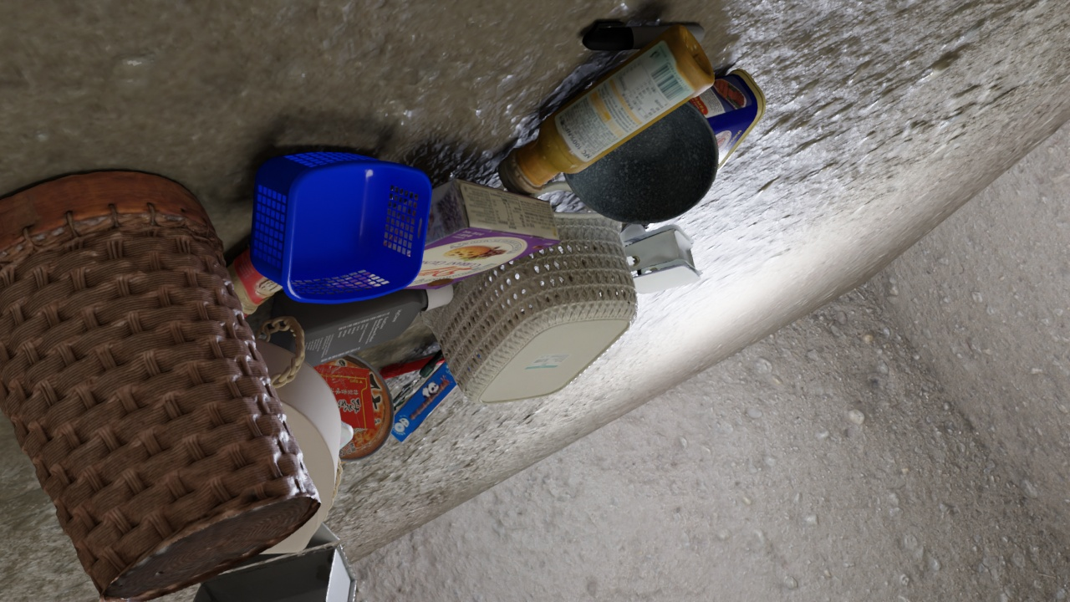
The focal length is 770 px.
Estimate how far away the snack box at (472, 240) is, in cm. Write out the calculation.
Edges: (402, 286), (558, 231)
Real size ≈ 13.8 cm
Size in the image = √((558 − 402)² + (286 − 231)²) = 165 px
Distance = focal length × real size ÷ size in the image = 770 × 13.8 ÷ 165 = 64.4 cm
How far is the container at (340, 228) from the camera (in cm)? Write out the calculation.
Edges: (252, 228), (427, 228)
Real size ≈ 11.9 cm
Size in the image = 427 − 252 = 175 px
Distance = focal length × real size ÷ size in the image = 770 × 11.9 ÷ 175 = 52.4 cm
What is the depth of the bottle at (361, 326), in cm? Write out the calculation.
Edges: (270, 308), (450, 300)
Real size ≈ 17.0 cm
Size in the image = √((450 − 270)² + (308 − 300)²) = 180 px
Distance = focal length × real size ÷ size in the image = 770 × 17.0 ÷ 180 = 72.7 cm
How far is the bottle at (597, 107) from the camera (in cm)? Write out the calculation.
Edges: (510, 190), (702, 47)
Real size ≈ 19.0 cm
Size in the image = √((702 − 510)² + (190 − 47)²) = 239 px
Distance = focal length × real size ÷ size in the image = 770 × 19.0 ÷ 239 = 61.2 cm
